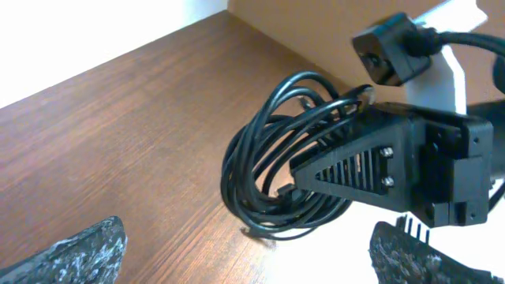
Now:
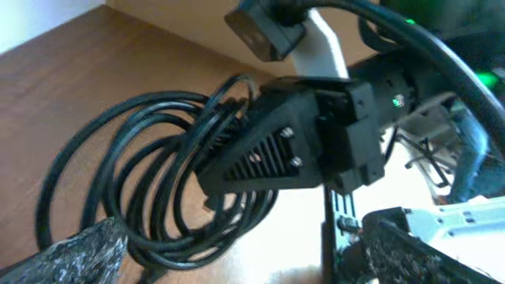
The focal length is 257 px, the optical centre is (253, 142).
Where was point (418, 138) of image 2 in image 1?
out of view
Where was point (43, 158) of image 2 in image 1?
[157, 129]
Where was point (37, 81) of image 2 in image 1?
[165, 68]
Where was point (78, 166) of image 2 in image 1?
[179, 141]
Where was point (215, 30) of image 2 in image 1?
[316, 42]
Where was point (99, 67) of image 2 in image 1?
[211, 63]
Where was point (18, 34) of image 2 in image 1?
[160, 30]
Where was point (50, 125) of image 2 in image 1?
[166, 103]
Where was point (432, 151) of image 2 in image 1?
out of view
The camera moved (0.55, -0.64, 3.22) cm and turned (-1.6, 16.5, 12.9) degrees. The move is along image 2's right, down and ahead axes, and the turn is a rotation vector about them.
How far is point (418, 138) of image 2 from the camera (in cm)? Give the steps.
Same point in image 1: out of view, so can't triangulate
Estimated depth ≈ 272.1 cm
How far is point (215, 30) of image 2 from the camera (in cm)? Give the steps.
Same point in image 1: (316, 42)
Lens distortion: small
Without the rotation = (316, 42) rotated by (1.6, -16.5, -12.9) degrees = (217, 32)
Disparity in x = 217 − 215 = 2 px, too small to triangulate
Estimated depth ≈ 77.7 cm
